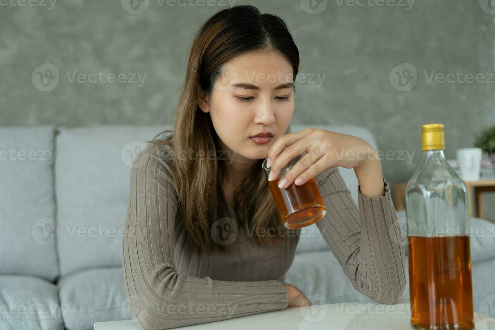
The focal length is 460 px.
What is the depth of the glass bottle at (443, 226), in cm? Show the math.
Edges: (433, 122), (445, 329)
Physical size ≈ 28.1 cm
Apparent size = √((445 − 433)² + (329 − 122)²) = 207 px
Depth = focal length × physical size ÷ apparent size = 460 × 28.1 ÷ 207 = 62.4 cm
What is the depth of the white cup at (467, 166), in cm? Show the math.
Edges: (469, 147), (469, 181)
Physical size ≈ 18.8 cm
Apparent size = 181 − 147 = 34 px
Depth = focal length × physical size ÷ apparent size = 460 × 18.8 ÷ 34 = 254.4 cm
